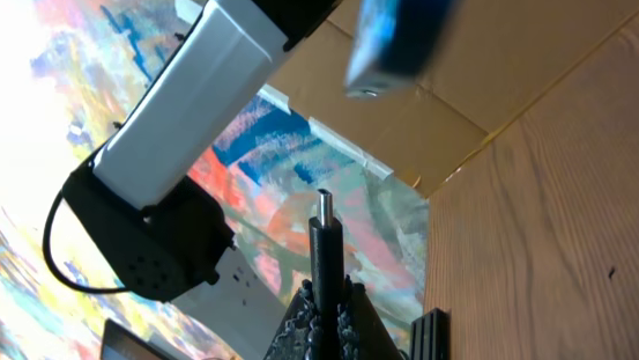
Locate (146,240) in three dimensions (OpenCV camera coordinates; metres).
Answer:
(-0.137, 0.047, 0.295)

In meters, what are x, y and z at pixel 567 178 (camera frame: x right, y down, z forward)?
(0.335, -0.002, 0.503)

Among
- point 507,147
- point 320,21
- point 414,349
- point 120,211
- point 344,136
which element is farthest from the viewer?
point 344,136

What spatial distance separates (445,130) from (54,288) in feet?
6.249

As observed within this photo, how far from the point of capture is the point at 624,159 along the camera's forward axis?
1.441 feet

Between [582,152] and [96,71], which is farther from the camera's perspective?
[96,71]

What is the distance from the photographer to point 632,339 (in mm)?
323

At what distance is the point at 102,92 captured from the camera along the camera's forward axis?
3.208 feet

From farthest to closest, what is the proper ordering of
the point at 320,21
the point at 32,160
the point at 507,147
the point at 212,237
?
the point at 32,160 → the point at 507,147 → the point at 212,237 → the point at 320,21

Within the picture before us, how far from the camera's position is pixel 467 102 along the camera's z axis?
73.6 centimetres

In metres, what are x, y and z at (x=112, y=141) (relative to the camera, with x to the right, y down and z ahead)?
(-0.152, -0.028, 0.274)

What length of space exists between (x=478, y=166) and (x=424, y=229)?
0.272m

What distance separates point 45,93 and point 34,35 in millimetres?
166

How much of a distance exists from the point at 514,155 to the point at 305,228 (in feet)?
1.995

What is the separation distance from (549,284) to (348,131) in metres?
0.522

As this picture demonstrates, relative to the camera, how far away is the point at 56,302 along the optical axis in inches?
72.64

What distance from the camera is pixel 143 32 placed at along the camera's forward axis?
84.5cm

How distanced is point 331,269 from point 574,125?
61.1 centimetres

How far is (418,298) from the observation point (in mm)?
1112

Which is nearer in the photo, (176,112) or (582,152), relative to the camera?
(176,112)

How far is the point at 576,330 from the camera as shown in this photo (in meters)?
0.373

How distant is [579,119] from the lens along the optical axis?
555 millimetres

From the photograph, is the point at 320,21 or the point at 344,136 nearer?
the point at 320,21
